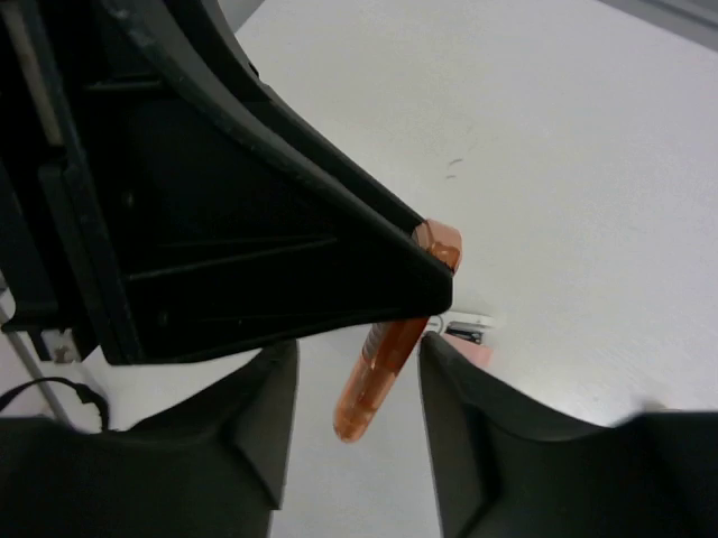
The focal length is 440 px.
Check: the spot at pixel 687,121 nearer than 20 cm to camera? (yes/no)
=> no
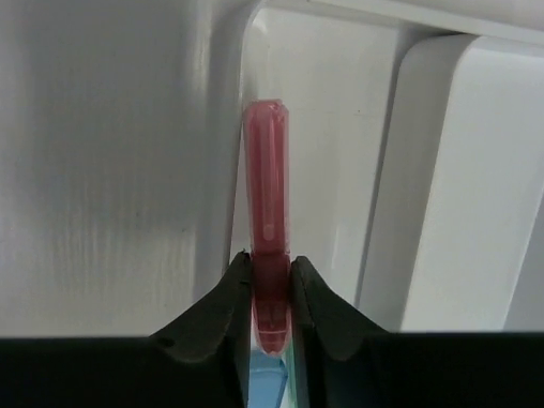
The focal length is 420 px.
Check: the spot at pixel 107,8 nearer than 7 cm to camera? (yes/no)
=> no
